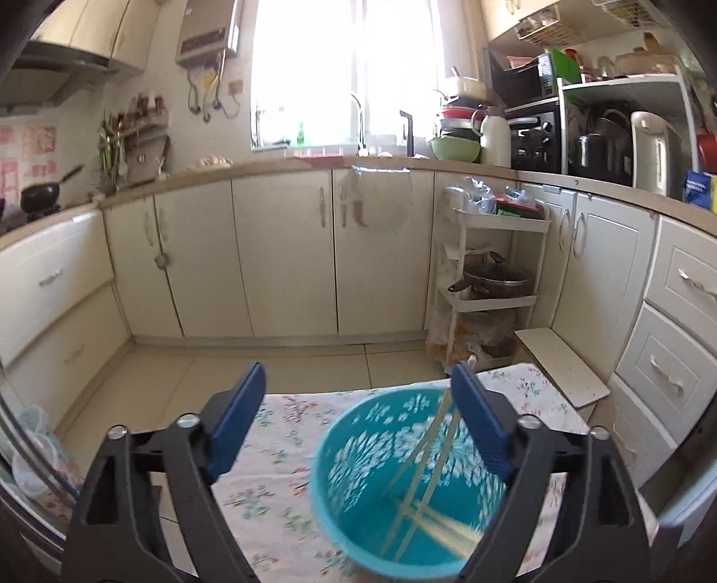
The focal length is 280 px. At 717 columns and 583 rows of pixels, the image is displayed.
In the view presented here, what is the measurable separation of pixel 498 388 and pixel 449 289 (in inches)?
15.78

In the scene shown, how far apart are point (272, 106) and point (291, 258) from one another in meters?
0.964

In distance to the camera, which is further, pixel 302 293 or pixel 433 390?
pixel 302 293

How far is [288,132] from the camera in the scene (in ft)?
4.280

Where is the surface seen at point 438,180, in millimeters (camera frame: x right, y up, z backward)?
(296, 402, -912)

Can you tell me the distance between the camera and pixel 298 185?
89.1 cm

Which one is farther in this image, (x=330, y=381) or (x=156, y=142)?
(x=156, y=142)

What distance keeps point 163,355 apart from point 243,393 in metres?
1.336

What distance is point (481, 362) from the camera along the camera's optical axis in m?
0.921

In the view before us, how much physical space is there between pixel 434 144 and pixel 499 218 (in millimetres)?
478

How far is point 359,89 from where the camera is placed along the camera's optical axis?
1.244 m

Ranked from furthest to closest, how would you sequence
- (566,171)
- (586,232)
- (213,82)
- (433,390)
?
(213,82) > (566,171) > (586,232) > (433,390)

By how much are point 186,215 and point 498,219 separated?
3.570 ft

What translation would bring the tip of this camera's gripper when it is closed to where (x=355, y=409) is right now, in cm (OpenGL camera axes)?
(-0.1, -4.0, -3.3)

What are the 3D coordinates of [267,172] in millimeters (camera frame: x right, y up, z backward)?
(-311, 412, -863)

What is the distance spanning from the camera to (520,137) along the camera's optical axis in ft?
3.348

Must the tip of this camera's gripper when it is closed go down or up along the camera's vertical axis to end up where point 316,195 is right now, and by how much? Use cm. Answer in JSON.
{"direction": "up", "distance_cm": 36.5}

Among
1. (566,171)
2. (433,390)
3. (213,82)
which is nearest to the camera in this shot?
(433,390)

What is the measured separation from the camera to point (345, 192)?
0.897 metres

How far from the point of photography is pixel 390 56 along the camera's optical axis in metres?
1.160

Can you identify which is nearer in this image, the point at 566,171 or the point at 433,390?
the point at 433,390

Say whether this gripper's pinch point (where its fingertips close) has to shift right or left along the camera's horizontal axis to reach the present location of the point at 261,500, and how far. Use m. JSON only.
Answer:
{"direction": "left", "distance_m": 0.098}

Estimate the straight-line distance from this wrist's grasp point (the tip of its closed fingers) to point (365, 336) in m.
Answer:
1.045

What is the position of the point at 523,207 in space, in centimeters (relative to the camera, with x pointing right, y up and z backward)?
(51.5, 25.9, -71.3)

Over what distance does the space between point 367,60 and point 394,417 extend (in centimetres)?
171.8

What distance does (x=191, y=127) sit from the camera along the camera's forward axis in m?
1.158

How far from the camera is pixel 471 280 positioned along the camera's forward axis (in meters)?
0.791
